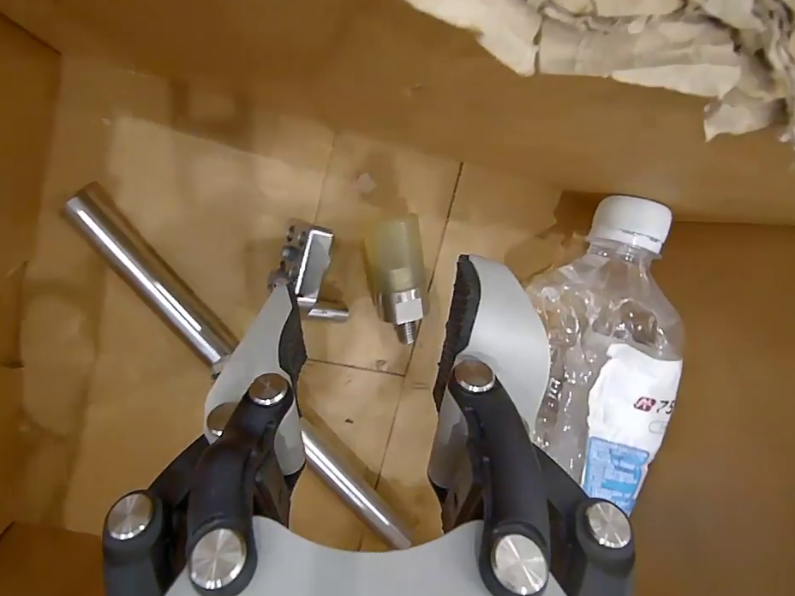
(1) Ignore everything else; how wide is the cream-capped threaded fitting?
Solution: Roughly 1.0 inches
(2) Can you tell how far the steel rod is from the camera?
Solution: Roughly 6.6 inches
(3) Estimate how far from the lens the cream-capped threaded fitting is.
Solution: Roughly 6.9 inches
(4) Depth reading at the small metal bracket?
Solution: Roughly 6.6 inches
